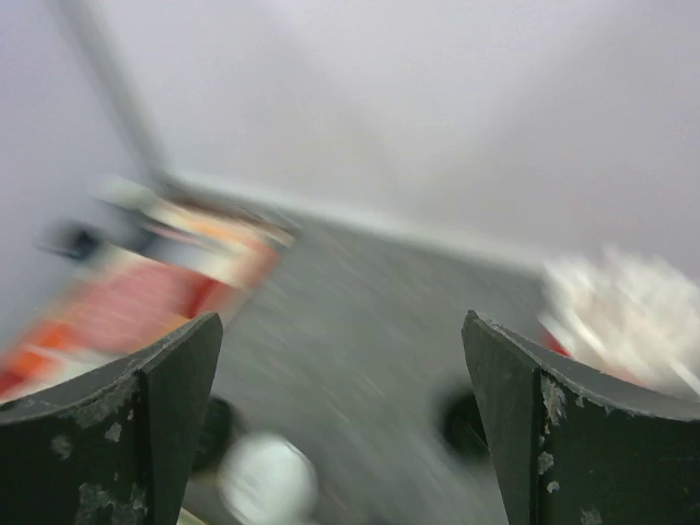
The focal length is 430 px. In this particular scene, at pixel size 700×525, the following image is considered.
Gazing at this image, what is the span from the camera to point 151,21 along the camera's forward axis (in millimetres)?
781

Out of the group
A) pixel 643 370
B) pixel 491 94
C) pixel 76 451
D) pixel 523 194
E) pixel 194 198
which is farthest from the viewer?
pixel 194 198

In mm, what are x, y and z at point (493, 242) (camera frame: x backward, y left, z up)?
(-756, -258, 38)

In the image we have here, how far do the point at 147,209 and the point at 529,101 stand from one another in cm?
72.9

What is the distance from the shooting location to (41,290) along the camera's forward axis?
0.83m

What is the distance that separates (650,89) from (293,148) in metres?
0.57

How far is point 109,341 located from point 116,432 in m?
0.73

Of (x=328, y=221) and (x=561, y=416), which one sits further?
(x=328, y=221)

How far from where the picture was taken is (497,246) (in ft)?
2.48

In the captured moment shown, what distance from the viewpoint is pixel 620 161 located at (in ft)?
1.85

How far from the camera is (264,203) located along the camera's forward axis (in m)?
0.94

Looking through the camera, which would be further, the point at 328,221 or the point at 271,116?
the point at 328,221

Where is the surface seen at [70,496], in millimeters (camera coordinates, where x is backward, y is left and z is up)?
(-69, 45, -38)

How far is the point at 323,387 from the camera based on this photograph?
63.1 centimetres

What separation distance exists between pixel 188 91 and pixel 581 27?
2.306ft

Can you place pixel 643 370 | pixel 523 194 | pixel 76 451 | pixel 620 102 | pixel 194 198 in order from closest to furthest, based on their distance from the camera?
pixel 76 451 < pixel 643 370 < pixel 620 102 < pixel 523 194 < pixel 194 198

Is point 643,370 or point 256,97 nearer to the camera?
point 643,370

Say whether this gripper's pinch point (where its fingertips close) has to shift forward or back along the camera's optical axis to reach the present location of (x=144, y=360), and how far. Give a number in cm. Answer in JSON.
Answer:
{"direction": "back", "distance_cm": 4.8}

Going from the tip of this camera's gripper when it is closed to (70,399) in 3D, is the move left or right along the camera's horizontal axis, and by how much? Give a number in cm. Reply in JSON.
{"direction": "left", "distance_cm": 4.9}

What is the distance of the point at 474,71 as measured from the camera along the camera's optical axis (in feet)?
1.89

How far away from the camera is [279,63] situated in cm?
71.2

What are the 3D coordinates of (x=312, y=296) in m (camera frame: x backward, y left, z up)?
(-0.751, 0.063, -0.058)

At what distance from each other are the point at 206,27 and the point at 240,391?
611 mm

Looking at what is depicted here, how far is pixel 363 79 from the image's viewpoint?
660 millimetres

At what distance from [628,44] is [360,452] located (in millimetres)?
584

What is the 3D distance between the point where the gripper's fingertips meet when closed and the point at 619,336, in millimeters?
400

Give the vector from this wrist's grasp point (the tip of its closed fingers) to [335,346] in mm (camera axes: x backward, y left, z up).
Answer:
(-530, 18, -110)
